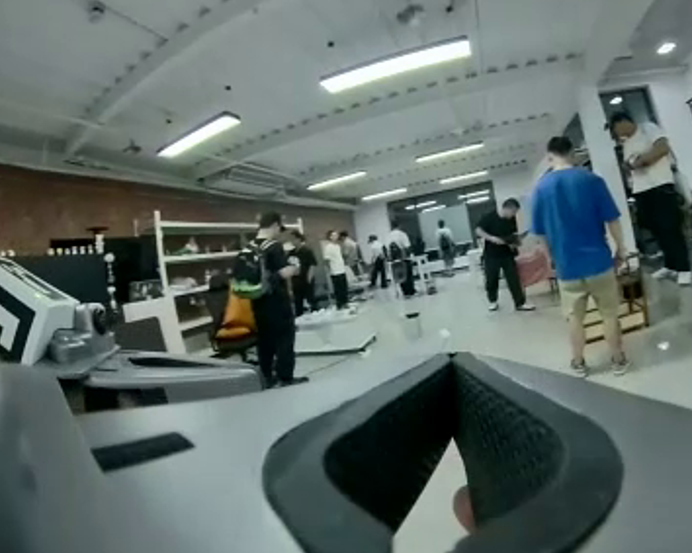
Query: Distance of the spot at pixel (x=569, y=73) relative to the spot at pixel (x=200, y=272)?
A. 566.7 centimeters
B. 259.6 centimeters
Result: A
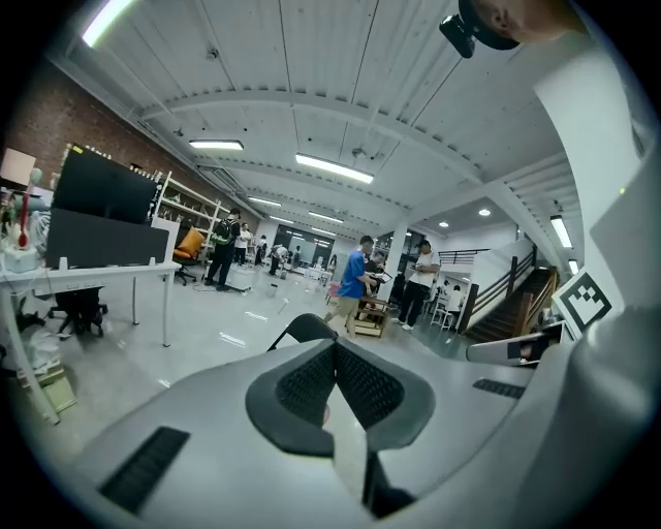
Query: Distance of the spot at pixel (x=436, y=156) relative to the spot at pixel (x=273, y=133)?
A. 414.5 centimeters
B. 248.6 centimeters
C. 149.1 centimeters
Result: B
